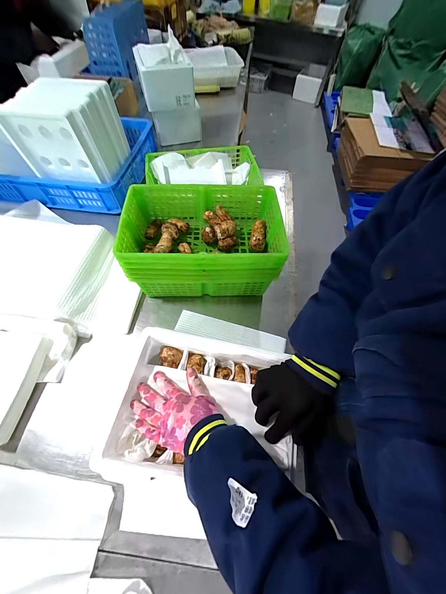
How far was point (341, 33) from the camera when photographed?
171.5 centimetres

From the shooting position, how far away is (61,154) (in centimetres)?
61.6

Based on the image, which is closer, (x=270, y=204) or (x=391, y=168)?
(x=270, y=204)

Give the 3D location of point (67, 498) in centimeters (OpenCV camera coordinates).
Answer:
(-26.8, 34.7, 40.3)

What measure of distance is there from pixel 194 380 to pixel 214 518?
7.39 inches

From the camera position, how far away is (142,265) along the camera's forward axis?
1.530ft

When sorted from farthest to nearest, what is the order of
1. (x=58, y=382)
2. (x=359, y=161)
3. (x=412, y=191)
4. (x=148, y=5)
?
(x=359, y=161) → (x=148, y=5) → (x=58, y=382) → (x=412, y=191)

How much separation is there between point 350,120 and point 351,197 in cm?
49.8

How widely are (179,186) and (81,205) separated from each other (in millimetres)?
392

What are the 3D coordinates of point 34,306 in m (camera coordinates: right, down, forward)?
(-0.418, 0.020, 0.518)

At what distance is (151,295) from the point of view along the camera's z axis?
0.594m

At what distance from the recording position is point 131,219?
0.507 m

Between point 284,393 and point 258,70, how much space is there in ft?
8.487

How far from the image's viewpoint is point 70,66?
40.09 inches

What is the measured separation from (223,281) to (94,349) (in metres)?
0.342

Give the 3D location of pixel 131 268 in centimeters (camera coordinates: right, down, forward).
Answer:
(-18.5, -5.7, 47.4)

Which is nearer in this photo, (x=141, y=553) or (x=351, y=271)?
(x=351, y=271)

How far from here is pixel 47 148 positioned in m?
0.605

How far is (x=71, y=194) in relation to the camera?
69.8 centimetres

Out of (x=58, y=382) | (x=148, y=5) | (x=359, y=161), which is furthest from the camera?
(x=359, y=161)

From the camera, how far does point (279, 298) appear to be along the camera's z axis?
621mm

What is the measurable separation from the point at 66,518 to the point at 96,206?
749 mm

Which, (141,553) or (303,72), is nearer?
(141,553)
